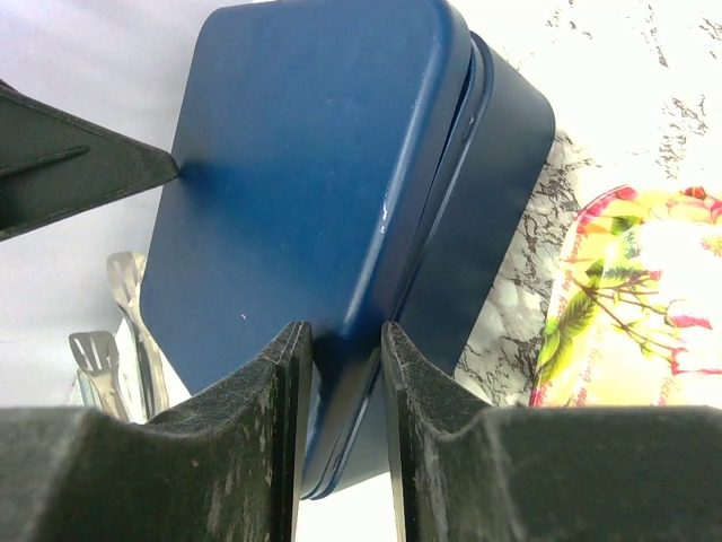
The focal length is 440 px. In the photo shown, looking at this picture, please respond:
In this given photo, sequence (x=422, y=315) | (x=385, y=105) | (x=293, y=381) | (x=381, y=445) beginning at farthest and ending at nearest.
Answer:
(x=381, y=445) → (x=422, y=315) → (x=385, y=105) → (x=293, y=381)

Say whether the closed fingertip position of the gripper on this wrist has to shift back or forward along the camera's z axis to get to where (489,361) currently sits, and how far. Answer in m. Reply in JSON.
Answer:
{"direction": "forward", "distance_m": 0.035}

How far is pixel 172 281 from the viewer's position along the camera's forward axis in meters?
0.24

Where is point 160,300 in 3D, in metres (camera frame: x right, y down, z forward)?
(-0.115, 0.015, 0.249)

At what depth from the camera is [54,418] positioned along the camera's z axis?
0.111 feet

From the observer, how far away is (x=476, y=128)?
134mm

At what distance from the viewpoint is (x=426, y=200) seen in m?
0.14

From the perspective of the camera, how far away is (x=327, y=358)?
0.477 feet

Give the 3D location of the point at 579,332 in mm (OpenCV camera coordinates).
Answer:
(75, 20, 154)

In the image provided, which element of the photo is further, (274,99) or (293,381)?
(274,99)

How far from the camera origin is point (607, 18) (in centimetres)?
16.0

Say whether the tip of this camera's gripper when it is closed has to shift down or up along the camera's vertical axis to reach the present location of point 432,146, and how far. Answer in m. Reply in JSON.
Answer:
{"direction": "up", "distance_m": 0.057}

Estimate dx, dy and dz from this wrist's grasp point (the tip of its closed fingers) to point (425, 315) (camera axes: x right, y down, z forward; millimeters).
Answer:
(28, -5, 10)

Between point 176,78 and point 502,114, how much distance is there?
342 millimetres

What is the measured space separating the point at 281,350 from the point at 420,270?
0.181 ft

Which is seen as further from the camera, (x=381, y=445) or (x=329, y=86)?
(x=381, y=445)

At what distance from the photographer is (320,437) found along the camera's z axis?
0.15 meters

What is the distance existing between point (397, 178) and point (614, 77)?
0.10 metres

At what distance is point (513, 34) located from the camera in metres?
0.18

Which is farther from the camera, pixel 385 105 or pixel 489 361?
pixel 489 361

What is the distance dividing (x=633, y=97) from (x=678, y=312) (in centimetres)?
7.5

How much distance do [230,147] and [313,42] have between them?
6.2 cm

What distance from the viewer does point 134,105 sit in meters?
0.38

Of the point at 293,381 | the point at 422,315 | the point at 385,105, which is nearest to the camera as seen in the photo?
the point at 293,381

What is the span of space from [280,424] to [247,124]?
14.2 cm

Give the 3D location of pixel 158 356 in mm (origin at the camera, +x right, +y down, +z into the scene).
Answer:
(-179, 71, 383)

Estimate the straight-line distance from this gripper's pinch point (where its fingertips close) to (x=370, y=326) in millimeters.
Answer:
11
